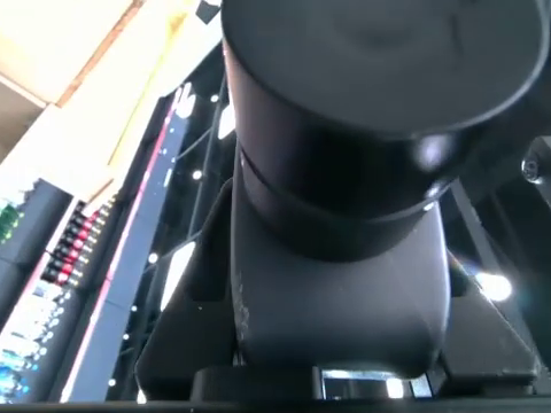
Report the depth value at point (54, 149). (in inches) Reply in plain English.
From the lens, point (54, 149) is about 32.1in away.

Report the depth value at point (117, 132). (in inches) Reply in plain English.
From the lens, point (117, 132) is about 40.7in away.

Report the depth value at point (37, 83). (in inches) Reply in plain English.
From the lens, point (37, 83) is about 27.4in away.

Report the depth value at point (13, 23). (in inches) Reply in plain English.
From the lens, point (13, 23) is about 24.5in away.

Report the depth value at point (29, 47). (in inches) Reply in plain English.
From the lens, point (29, 47) is about 25.6in away.

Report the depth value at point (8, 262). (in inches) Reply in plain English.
From the lens, point (8, 262) is about 28.8in away.

